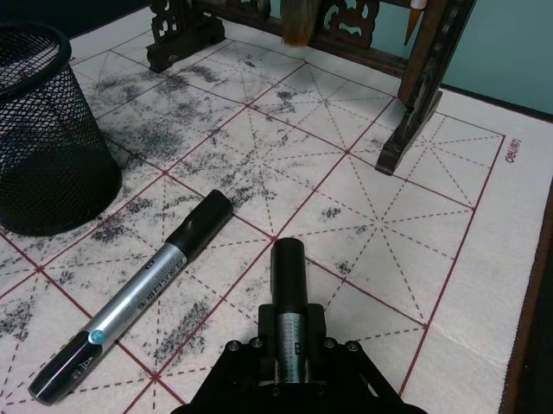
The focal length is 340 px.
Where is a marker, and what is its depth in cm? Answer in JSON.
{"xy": [70, 366], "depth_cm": 15.7}
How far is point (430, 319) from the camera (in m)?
0.185
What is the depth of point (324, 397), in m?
0.108
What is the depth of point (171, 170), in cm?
25.7
